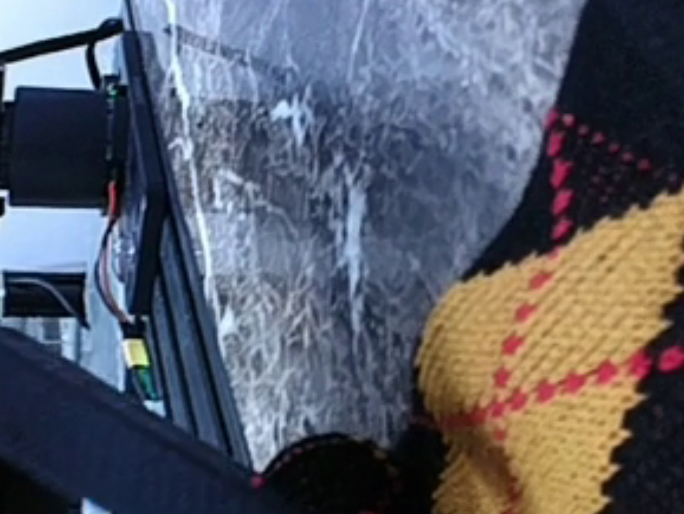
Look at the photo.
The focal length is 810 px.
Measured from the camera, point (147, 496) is 8cm away.
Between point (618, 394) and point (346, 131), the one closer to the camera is point (618, 394).
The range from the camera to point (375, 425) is 13cm.
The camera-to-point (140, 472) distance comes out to 8cm.
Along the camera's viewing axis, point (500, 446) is 8cm out.
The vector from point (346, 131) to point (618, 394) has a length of 10cm.
